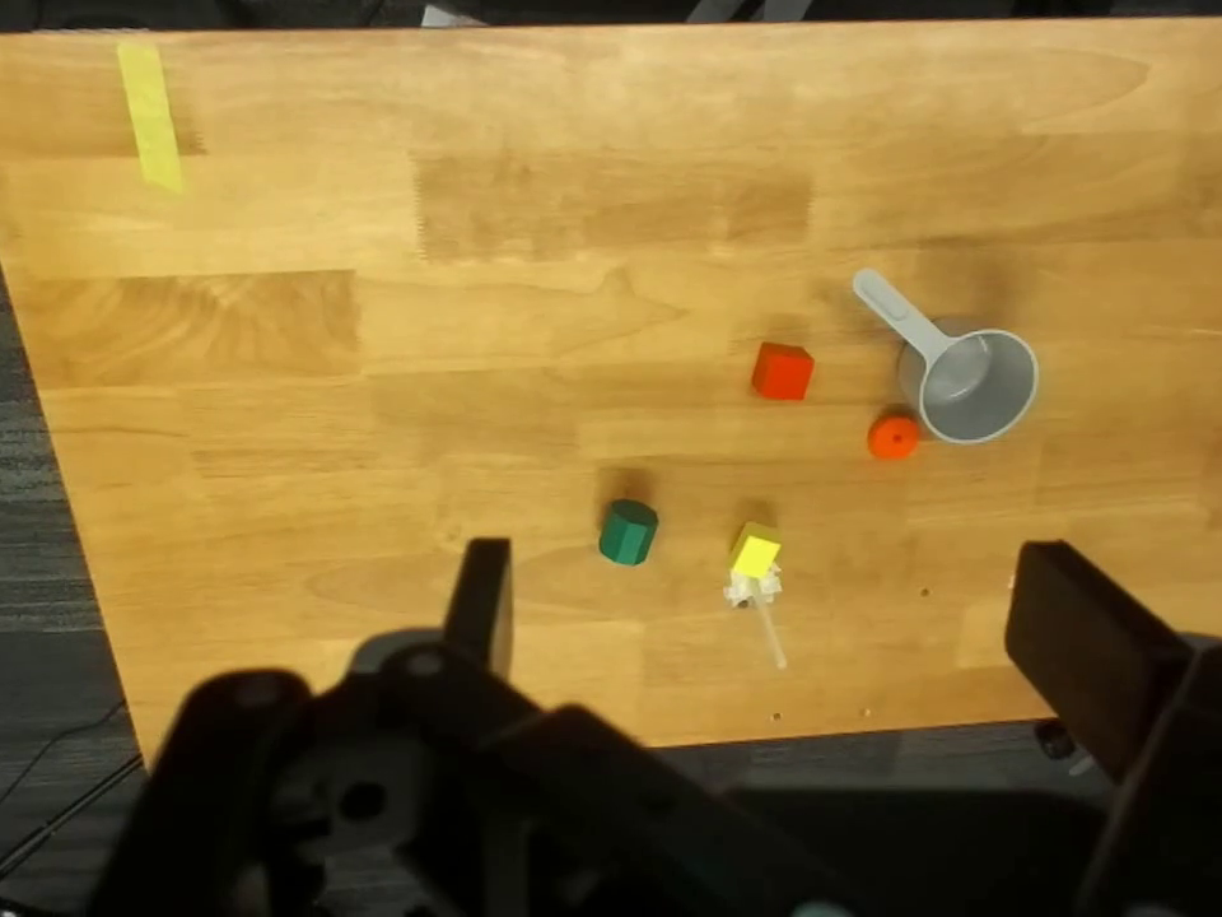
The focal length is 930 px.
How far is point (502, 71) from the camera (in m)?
0.595
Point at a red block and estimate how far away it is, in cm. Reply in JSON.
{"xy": [780, 377], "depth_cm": 67.4}
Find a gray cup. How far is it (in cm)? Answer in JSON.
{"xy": [968, 367], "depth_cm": 71.3}
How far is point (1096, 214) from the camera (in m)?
0.675
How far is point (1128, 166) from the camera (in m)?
0.661
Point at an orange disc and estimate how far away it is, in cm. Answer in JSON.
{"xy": [894, 434], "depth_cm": 72.3}
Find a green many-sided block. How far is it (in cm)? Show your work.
Location: (634, 520)
Opposite edges: (620, 563), (636, 502)
Size in pixels = sqrt((636 - 620)**2 + (563 - 502)**2) = 63 px
Actual size ~ 4.9 cm
Depth = focal length * actual size / size in pixels = 930 * 4.9 / 63 = 72.3 cm
